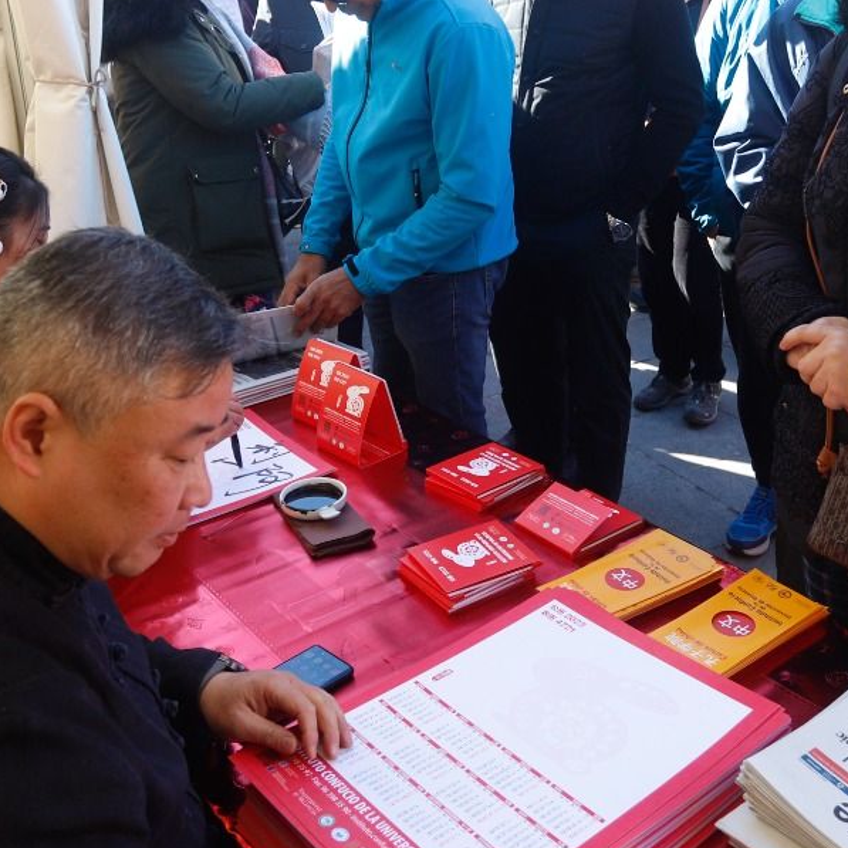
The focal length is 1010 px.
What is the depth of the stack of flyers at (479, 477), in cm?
180.6
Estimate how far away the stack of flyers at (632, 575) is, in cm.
148.1
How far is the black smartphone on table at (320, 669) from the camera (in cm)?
131.0
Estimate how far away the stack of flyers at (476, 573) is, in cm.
150.7
